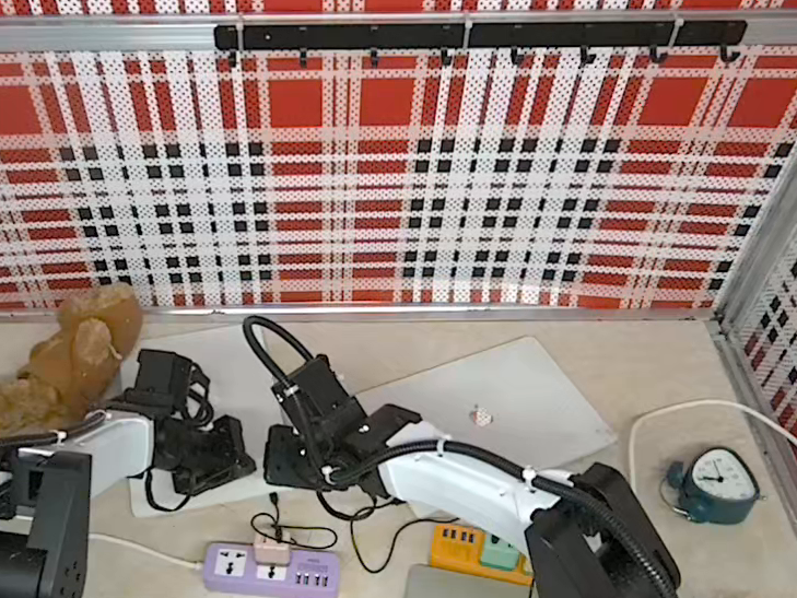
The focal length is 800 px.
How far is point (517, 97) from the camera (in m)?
1.010
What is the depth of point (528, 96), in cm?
100.7
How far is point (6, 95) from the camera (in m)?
0.987
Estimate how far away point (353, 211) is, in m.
1.157
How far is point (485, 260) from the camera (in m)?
1.237
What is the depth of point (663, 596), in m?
0.598
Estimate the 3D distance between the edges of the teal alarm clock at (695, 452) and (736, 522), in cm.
9.6
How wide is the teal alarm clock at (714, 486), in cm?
9.9
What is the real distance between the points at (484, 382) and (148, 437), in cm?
54.6
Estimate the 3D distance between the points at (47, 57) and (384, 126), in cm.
42.1
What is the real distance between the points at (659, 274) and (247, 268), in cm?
63.6
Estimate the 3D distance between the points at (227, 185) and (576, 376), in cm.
56.1
